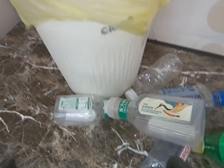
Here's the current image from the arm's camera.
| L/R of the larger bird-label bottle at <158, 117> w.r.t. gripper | right |
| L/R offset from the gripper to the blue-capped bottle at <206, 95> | right 241 mm |
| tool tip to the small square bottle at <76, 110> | 252 mm |
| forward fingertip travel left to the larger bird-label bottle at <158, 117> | 128 mm |
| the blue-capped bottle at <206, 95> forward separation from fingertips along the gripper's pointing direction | 207 mm |
